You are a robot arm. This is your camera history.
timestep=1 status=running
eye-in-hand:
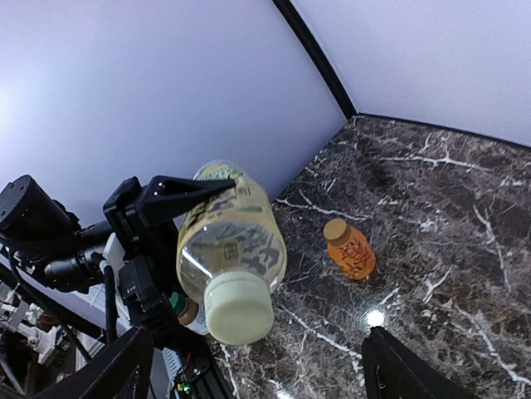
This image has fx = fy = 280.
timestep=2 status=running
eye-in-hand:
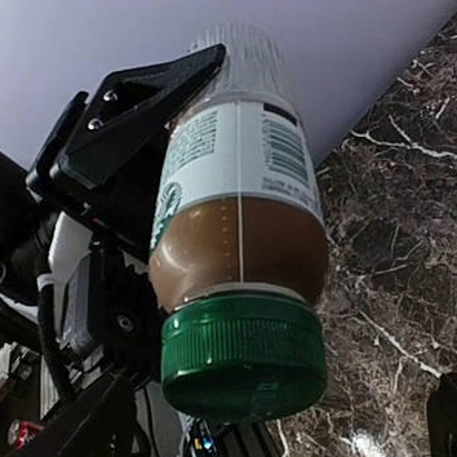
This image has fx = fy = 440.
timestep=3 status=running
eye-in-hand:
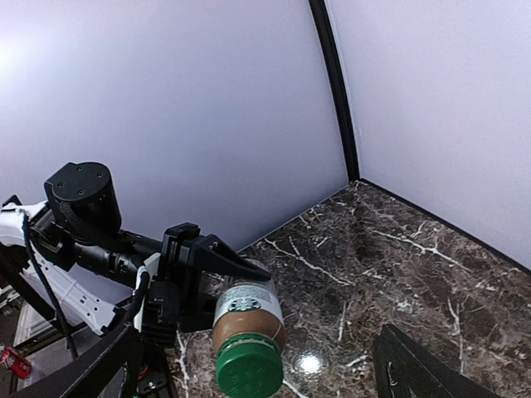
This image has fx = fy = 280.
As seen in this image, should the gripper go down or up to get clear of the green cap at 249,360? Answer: Up
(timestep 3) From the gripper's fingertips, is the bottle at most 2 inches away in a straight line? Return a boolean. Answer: False
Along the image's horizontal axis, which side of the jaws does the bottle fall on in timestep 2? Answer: Left
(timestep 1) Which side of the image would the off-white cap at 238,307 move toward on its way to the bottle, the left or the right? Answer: Right
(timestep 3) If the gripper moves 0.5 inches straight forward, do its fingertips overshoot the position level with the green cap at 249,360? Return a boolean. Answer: False
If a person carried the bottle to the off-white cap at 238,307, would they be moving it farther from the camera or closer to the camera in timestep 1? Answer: Closer
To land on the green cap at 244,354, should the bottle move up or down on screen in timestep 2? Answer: Down
